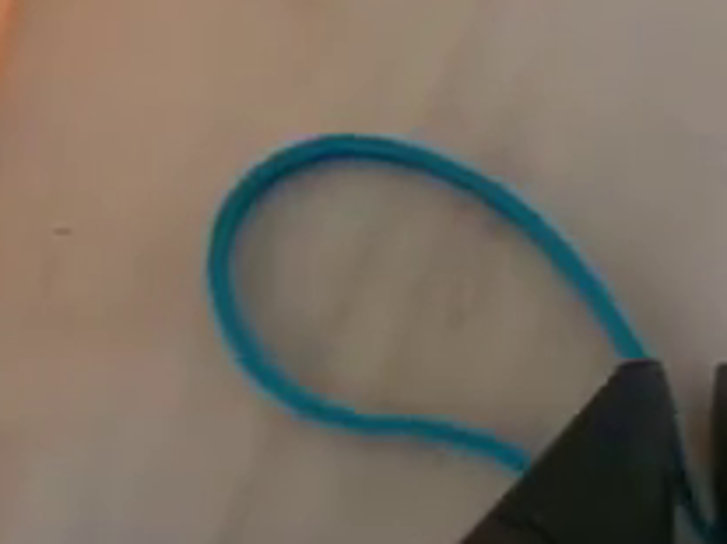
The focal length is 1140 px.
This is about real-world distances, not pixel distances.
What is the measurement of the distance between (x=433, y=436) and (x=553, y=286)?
0.02m

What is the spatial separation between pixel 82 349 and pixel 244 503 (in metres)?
0.02

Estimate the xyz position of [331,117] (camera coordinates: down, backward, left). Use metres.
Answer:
(-0.016, -0.119, 0.003)

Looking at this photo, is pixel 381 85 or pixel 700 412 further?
pixel 381 85

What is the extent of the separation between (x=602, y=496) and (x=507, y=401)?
0.04 metres

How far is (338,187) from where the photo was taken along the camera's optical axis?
118 mm

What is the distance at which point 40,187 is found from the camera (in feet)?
0.41

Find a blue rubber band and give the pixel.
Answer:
[377, 289]

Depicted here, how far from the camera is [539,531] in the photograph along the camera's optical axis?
7.1cm

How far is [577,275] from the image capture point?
11.2 centimetres

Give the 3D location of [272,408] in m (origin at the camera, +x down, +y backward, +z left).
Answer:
(0.013, -0.118, 0.008)

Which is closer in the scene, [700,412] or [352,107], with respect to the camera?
[700,412]

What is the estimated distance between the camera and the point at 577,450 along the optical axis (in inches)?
3.31

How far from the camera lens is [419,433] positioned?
0.373 ft

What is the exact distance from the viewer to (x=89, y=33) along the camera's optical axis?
125mm

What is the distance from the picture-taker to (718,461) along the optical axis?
9.5cm

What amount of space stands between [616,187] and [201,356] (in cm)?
4.5
